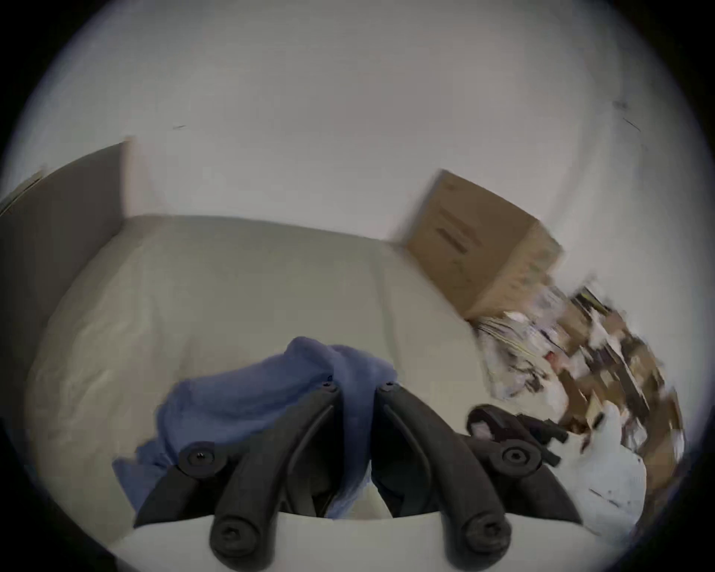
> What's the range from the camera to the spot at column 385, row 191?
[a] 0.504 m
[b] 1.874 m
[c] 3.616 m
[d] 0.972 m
d
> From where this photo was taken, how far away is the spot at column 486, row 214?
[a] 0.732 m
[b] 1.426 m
a
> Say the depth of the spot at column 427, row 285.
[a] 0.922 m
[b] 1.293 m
a
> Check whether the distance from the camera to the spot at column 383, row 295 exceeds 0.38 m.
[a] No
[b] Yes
b
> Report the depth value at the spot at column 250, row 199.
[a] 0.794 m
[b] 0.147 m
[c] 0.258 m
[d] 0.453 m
a
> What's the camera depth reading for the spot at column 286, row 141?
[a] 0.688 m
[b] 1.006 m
a
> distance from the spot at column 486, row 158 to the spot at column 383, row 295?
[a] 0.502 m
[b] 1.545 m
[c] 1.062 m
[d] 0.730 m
c
